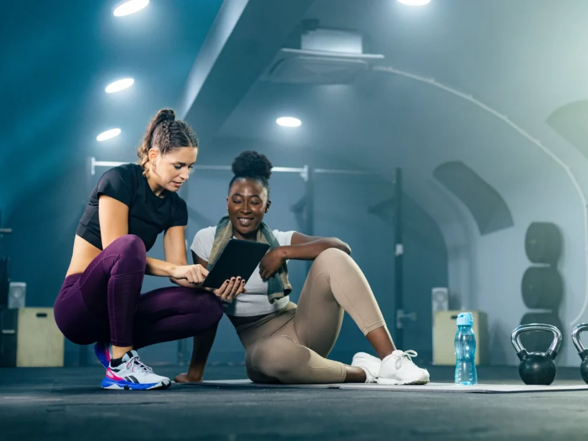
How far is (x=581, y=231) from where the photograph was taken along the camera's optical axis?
18.2 ft

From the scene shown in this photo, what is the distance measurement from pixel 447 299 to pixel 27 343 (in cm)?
380

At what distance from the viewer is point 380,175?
7.76m

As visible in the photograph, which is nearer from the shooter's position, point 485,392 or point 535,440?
point 535,440

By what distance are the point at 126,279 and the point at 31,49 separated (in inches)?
92.6

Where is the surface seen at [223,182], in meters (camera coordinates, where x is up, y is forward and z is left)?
(0.39, 7.73, 0.74)

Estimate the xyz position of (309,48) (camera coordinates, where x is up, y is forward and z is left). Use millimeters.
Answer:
(1104, 4753, -103)

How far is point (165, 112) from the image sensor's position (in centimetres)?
251

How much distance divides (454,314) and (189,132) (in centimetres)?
456

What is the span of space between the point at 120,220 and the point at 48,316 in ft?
13.4

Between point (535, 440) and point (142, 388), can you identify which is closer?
point (535, 440)

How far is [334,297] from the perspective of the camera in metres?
2.56

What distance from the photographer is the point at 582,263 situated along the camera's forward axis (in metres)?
5.52

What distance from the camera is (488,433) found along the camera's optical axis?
1.29m

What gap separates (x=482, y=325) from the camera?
6515 millimetres

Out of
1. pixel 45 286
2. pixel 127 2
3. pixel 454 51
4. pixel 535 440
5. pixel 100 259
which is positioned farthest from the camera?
pixel 45 286

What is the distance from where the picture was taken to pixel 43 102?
502 cm

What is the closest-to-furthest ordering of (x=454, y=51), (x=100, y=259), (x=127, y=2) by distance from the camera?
(x=100, y=259), (x=127, y=2), (x=454, y=51)

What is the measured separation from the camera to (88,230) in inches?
94.1

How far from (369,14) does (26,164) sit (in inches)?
131

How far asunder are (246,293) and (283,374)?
331 millimetres

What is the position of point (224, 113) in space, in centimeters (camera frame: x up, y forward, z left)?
(85, 592, 56)

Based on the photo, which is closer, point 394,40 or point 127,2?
point 127,2
